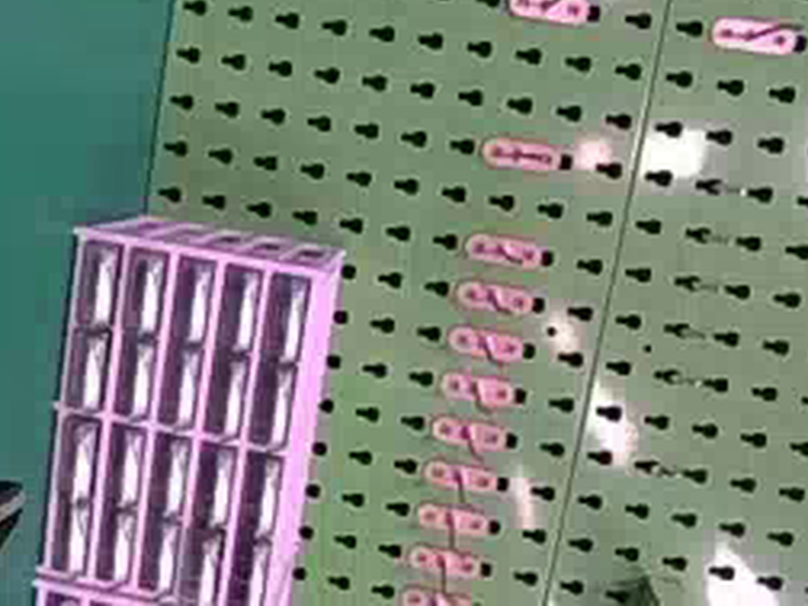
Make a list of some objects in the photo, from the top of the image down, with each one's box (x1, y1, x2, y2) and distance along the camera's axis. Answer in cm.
- pink pegboard hook: [712, 16, 808, 58], 67.2 cm
- pink pegboard hook: [484, 138, 571, 173], 70.7 cm
- pink storage rack: [35, 218, 343, 606], 59.7 cm
- pink pegboard hook: [465, 234, 551, 269], 71.9 cm
- pink pegboard hook: [455, 282, 539, 317], 72.4 cm
- pink pegboard hook: [449, 327, 526, 366], 72.7 cm
- pink pegboard hook: [442, 372, 523, 410], 73.3 cm
- pink pegboard hook: [433, 417, 516, 455], 73.9 cm
- pink pegboard hook: [423, 462, 500, 494], 74.5 cm
- pink pegboard hook: [417, 503, 497, 539], 75.0 cm
- pink pegboard hook: [410, 545, 487, 580], 75.5 cm

